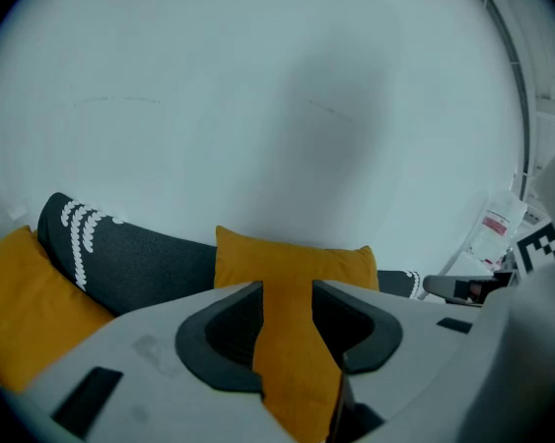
the cushion at <296, 258> distance from lens ... 26.8 centimetres.
camera range to the point at <323, 204> ... 32.3 centimetres.
the point at <386, 113> z distance from camera ... 23.3 centimetres.
depth reading for the point at <177, 193> ... 27.6 centimetres.
the point at <339, 142> camera distance ... 26.1 centimetres.
